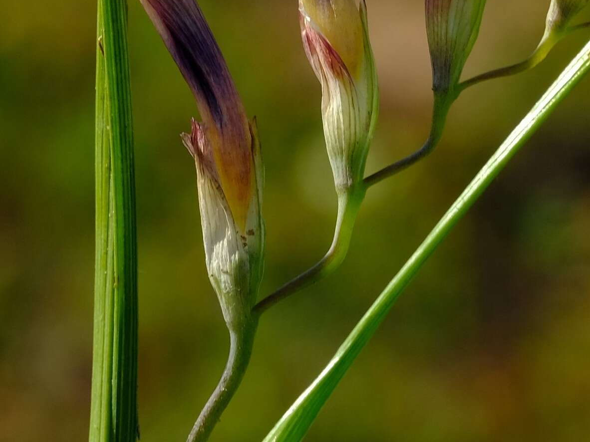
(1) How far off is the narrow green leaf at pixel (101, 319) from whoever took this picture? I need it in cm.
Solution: 11.6 cm.
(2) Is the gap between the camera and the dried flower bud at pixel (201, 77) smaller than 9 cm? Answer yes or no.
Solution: No.
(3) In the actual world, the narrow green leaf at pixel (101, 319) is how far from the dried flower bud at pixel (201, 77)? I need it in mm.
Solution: 18 mm.
